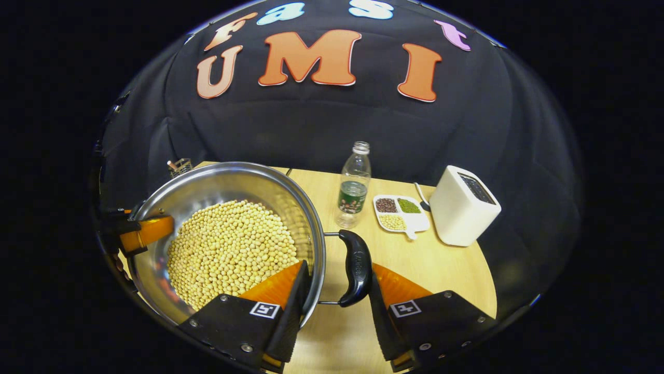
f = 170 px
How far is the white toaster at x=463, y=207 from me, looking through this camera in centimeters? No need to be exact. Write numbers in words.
Thirty centimetres

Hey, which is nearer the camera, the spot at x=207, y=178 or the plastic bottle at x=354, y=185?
The spot at x=207, y=178

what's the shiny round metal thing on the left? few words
a metal pot of beans

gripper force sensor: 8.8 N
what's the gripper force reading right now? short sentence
The gripper force sensor reads 8.8 N.

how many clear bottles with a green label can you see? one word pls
One

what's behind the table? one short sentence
A dark cloth backdrop with colourful letters on it is behind the table.

